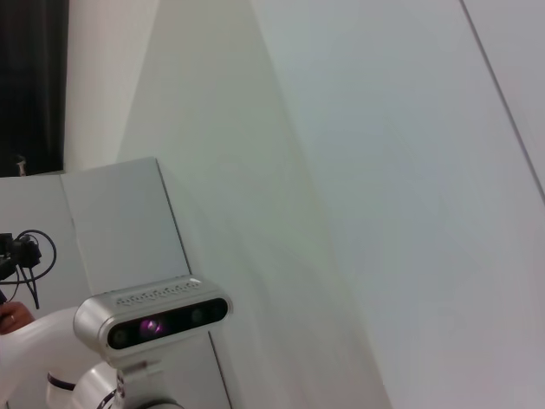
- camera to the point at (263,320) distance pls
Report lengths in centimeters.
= 133.8
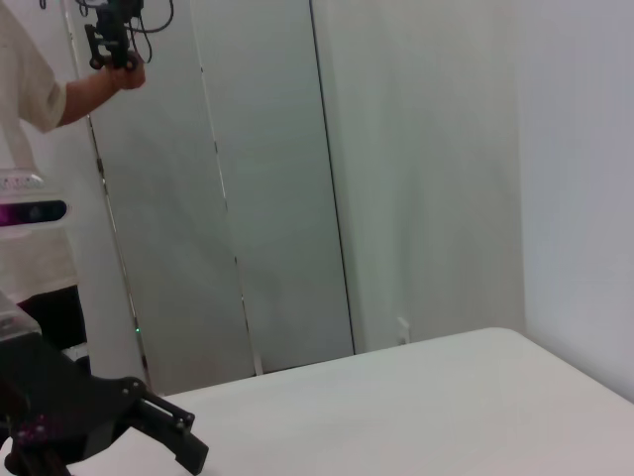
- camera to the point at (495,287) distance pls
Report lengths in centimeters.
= 91.8
